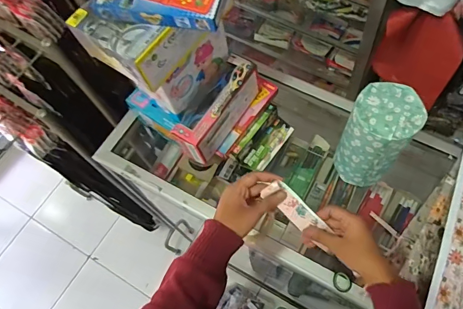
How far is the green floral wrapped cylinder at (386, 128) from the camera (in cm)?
65.6
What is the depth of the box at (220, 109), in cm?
69.1
